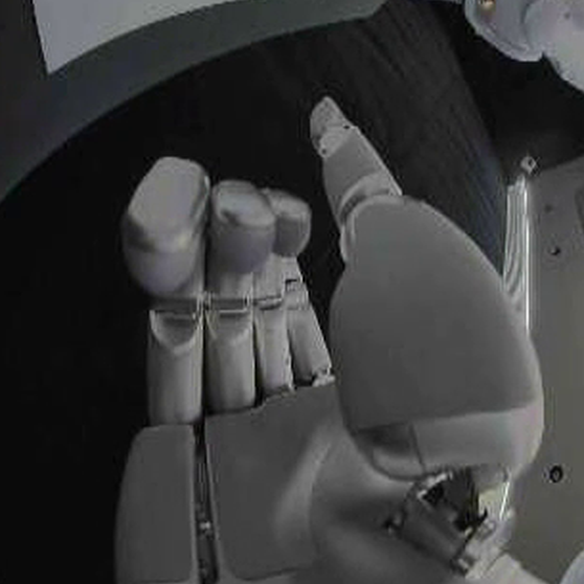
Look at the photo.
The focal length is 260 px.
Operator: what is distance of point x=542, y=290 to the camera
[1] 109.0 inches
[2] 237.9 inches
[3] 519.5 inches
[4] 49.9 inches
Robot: 4
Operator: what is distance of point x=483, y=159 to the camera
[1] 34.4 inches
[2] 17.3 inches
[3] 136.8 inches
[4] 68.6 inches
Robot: 4
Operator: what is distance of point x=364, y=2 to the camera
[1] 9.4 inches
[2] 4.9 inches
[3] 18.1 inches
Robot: 3
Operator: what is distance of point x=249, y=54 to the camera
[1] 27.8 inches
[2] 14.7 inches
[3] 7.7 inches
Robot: 1
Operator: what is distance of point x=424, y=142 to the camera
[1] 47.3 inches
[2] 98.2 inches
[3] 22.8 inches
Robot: 1
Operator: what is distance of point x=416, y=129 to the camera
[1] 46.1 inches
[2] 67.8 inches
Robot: 1
